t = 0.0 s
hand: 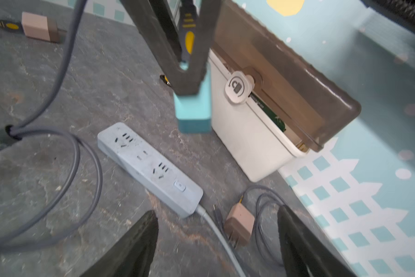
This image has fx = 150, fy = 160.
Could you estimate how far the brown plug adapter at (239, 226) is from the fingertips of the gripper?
183 millimetres
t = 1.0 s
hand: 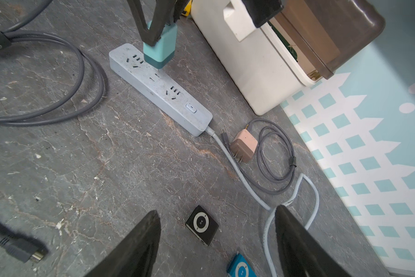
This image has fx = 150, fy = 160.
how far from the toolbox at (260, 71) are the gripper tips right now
291 millimetres
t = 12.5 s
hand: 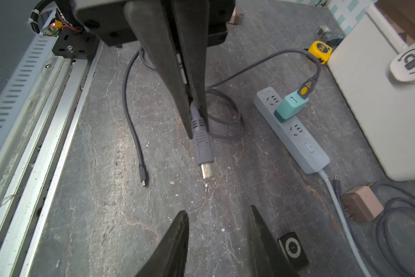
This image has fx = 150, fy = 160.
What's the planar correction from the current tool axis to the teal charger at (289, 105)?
123 millimetres to the right and 13 millimetres up
